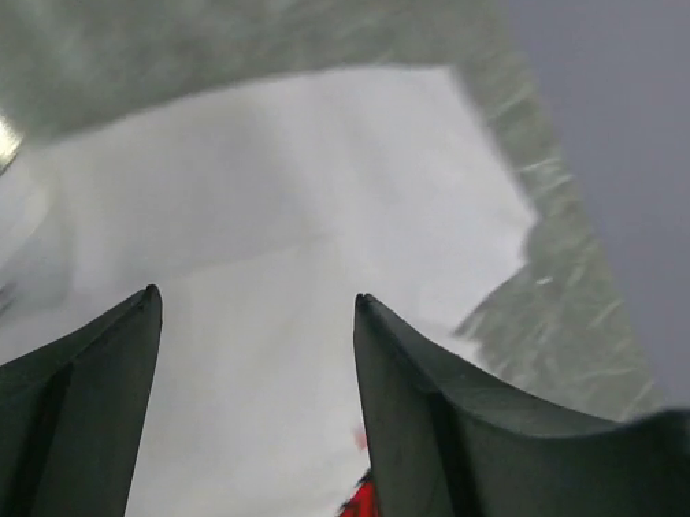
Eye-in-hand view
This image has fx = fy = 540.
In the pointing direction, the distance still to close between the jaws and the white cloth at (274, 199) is 6.2 in.
